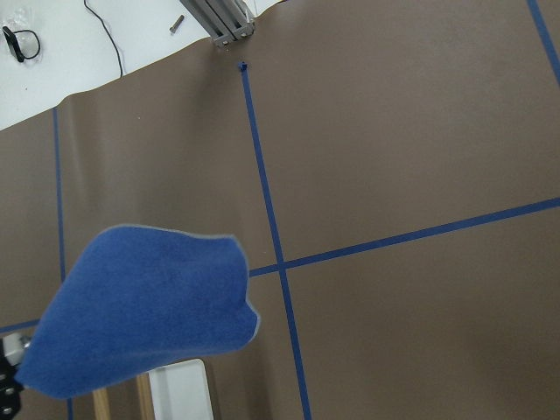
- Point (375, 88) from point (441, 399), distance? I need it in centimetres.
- 40.6 centimeters
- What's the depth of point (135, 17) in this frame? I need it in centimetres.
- 91.0 centimeters
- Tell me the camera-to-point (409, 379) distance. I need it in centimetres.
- 48.9 centimeters
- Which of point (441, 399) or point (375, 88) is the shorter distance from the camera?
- point (441, 399)
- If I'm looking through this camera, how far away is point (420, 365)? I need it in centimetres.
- 48.8 centimeters
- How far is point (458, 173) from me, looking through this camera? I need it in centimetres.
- 51.0 centimeters
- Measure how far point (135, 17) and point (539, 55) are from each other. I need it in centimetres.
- 80.4 centimeters
